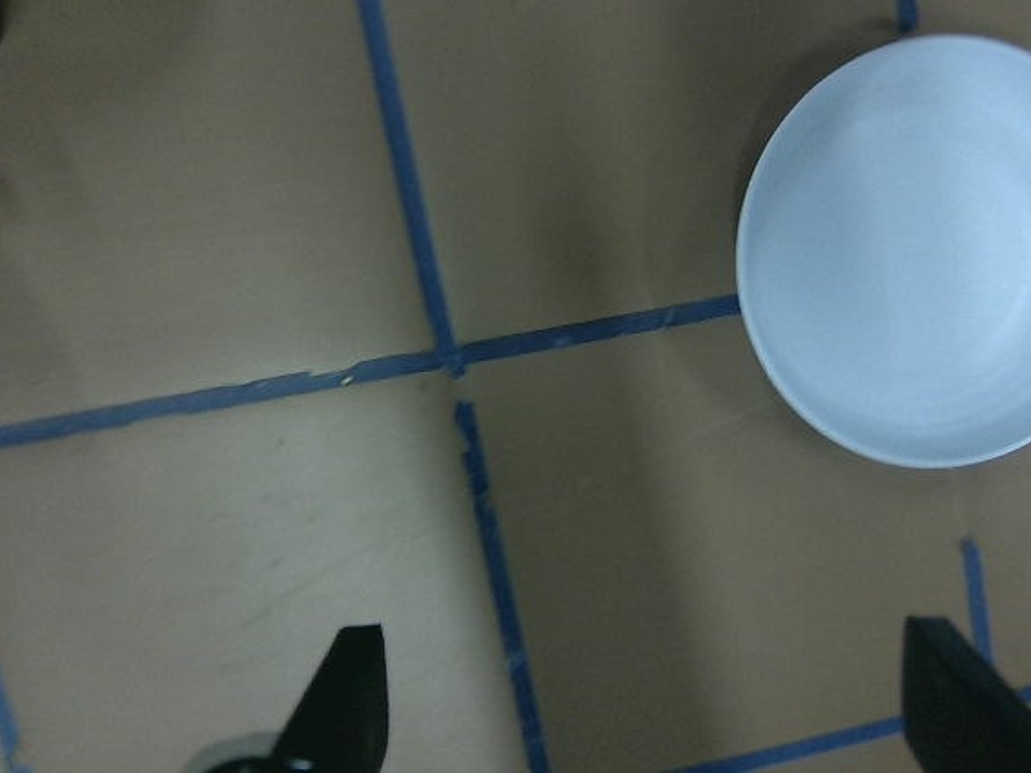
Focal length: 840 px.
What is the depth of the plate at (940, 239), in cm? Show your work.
Physical size ≈ 20.7 cm
Edges: (926, 465), (955, 37)
Size in pixels = √((955 - 926)² + (465 - 37)²) = 429 px
Distance from the camera = focal length · physical size / size in pixels = 840 · 20.7 / 429 = 40.5 cm
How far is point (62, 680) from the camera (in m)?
0.447
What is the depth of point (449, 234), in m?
0.420
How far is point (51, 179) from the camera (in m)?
0.406
